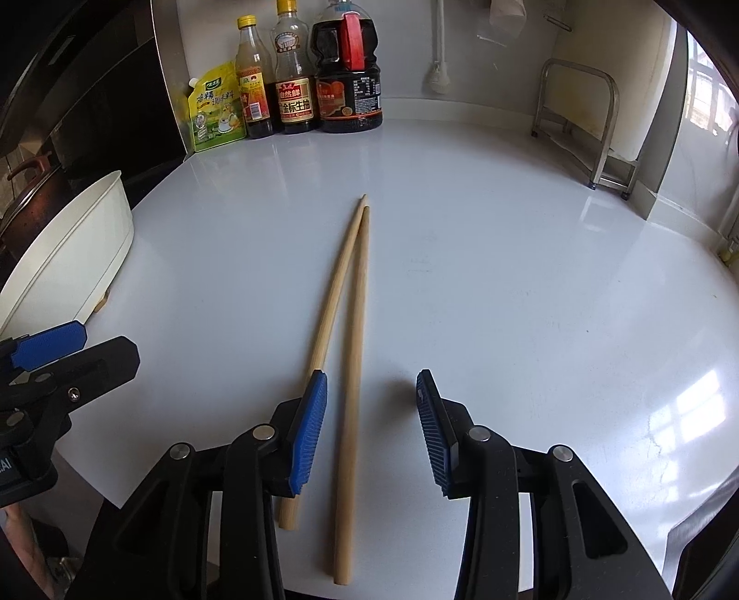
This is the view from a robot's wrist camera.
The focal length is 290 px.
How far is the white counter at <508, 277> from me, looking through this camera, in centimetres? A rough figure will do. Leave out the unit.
17

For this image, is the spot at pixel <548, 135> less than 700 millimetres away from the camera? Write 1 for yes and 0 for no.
1

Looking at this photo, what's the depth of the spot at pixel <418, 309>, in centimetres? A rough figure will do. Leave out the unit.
16

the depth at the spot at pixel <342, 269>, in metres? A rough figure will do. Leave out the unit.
0.17

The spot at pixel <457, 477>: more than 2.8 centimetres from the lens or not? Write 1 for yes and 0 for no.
1

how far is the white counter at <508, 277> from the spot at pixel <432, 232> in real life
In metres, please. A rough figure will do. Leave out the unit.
0.06

